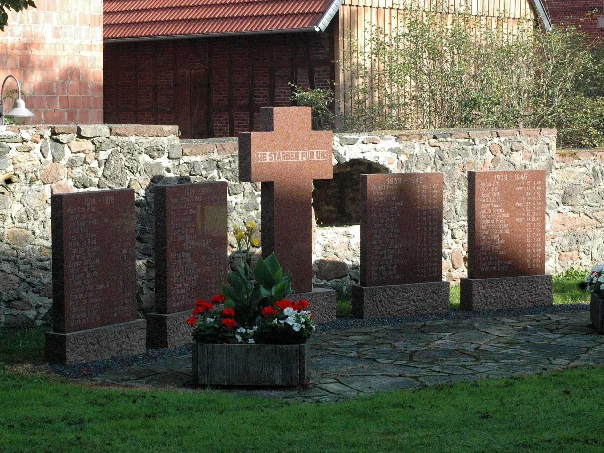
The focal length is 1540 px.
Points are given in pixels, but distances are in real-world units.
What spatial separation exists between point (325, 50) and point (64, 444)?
63.4 ft

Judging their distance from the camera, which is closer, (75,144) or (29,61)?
(75,144)

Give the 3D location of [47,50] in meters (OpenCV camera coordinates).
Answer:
(-3.77, -2.61, 22.80)

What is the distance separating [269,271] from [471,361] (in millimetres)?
1815

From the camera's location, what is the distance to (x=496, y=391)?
394 inches

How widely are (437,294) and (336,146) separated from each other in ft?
7.90

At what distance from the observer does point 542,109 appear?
77.9 ft

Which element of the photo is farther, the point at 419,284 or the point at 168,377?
the point at 419,284

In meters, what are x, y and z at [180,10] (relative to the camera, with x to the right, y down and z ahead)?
(-2.38, -4.24, 30.19)

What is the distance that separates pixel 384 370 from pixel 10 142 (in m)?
4.28

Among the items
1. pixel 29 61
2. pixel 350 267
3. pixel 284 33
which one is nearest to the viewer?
pixel 350 267

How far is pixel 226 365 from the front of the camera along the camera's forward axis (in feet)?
35.1

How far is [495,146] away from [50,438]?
11086 millimetres

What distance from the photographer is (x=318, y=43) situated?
27146mm

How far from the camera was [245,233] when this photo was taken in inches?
534

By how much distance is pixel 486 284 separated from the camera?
15.6 metres

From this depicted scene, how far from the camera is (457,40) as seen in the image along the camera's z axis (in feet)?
77.4

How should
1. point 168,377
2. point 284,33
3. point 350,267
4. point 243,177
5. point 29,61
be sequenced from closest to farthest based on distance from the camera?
point 168,377 < point 243,177 < point 350,267 < point 29,61 < point 284,33

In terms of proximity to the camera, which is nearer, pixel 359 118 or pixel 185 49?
pixel 359 118

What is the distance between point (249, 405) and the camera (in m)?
9.66

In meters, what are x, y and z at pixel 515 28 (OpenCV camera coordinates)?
(4.23, -3.92, 30.57)

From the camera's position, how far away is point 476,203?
1551cm

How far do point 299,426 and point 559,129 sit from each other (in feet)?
53.5
